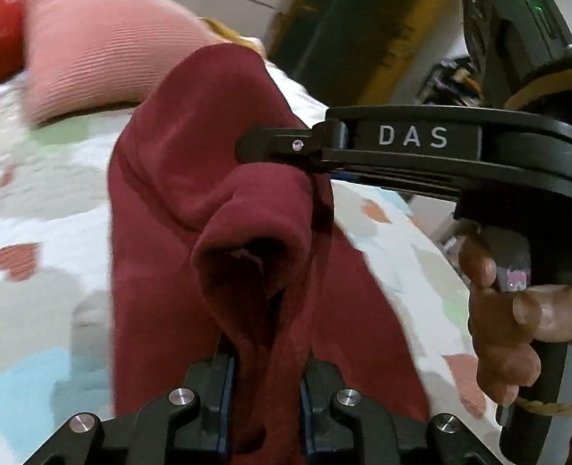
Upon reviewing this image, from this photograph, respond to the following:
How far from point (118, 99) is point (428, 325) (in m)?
0.521

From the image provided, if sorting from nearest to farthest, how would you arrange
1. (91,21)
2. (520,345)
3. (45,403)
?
1. (520,345)
2. (45,403)
3. (91,21)

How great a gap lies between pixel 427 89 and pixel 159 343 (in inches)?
96.76

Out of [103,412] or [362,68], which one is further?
[362,68]

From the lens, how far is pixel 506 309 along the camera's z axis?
0.098m

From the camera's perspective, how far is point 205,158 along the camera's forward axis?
5.10 inches

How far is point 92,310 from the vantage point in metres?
0.206

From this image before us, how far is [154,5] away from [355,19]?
283.9cm

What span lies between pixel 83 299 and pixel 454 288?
52.2cm

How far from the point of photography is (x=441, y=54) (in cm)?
206.2

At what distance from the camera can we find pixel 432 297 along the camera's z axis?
431mm

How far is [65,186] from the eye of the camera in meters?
0.279

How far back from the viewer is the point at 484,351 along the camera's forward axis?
104mm

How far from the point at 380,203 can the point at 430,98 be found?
1.907 metres

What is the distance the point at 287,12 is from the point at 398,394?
2.963 m

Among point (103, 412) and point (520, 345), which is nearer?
point (520, 345)

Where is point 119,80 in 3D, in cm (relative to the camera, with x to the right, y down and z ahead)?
(-21.8, -21.1, 36.4)

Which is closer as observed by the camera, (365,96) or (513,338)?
(513,338)

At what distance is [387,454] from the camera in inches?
2.13

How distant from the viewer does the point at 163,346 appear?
0.110 meters

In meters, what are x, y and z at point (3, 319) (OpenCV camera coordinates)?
(-0.199, 0.058, 0.160)

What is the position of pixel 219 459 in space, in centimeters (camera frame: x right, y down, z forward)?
(-1.4, 5.0, 5.9)

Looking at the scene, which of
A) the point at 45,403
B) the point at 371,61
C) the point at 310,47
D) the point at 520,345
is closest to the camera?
the point at 520,345
